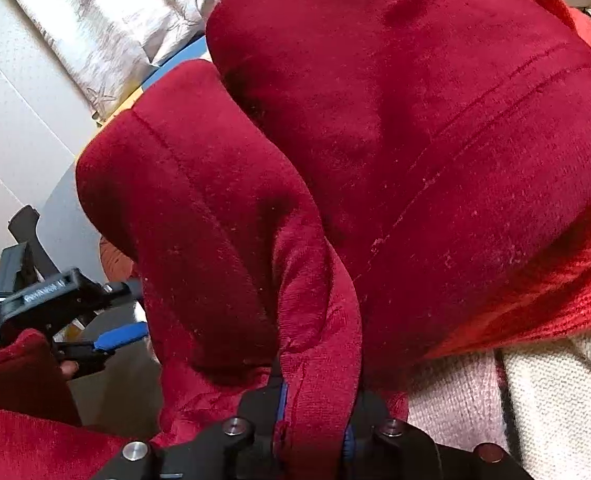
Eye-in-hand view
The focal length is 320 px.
* **distance camera to the surface at column 334, row 450:** 0.07 meters
* **farthest of the surface at column 67, row 252 and the surface at column 382, row 462:** The surface at column 67, row 252
* **the surface at column 121, row 263 camera depth:** 0.80 meters
* **depth diff the surface at column 56, row 136 - the surface at column 348, row 317:** 0.99 meters
* **the surface at column 80, row 360 observed depth:** 0.24 meters
